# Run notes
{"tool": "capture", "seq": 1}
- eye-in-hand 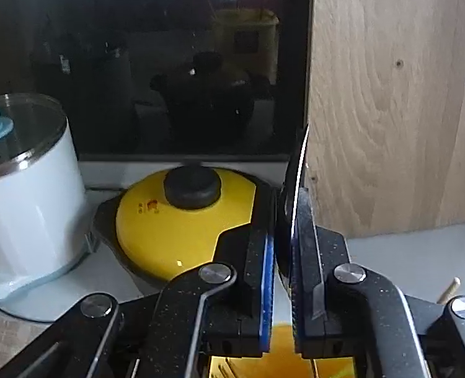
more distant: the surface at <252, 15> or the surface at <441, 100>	The surface at <252, 15>
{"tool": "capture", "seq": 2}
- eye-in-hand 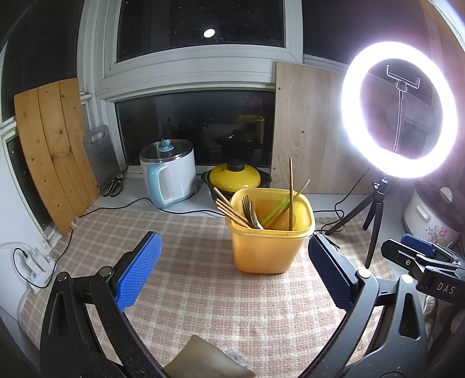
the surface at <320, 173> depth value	0.53 m
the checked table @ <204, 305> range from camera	0.26 m
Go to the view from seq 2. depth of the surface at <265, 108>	0.56 m
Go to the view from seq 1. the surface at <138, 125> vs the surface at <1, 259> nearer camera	The surface at <1, 259>
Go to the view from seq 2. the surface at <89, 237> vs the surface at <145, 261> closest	The surface at <145, 261>
